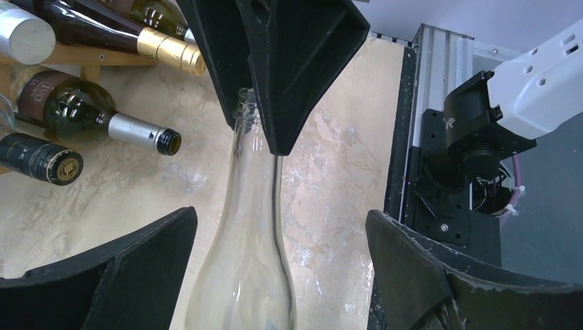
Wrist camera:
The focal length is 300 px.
<question>If you covered the half of the photo that doesn't show the black cap near (168, 142), which half would stay visible, left or right?
A: right
B: left</question>
<answer>B: left</answer>
<question>Would pushing the wine bottle near (63, 103) to the left, as seen from the camera, move it toward the black cap near (168, 142)?
A: no
B: yes</question>
<answer>A: no</answer>
<question>Of two statements, 'the wine bottle near (63, 103) is left of the centre' and 'the wine bottle near (63, 103) is right of the centre', which is false, the second or the first?
A: the second
B: the first</question>
<answer>A: the second</answer>
